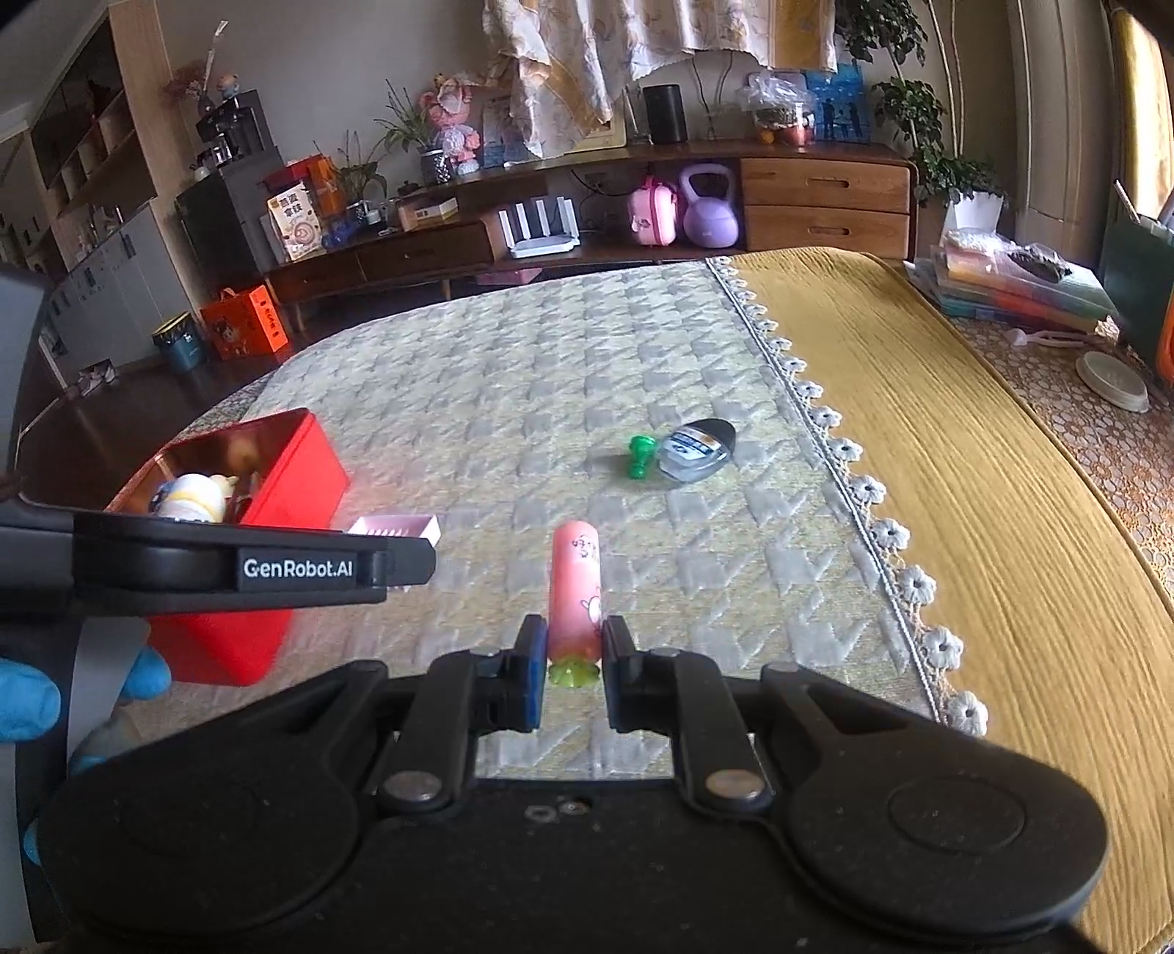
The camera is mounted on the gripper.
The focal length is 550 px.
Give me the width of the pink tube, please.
0.5 inches
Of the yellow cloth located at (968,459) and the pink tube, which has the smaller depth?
The pink tube
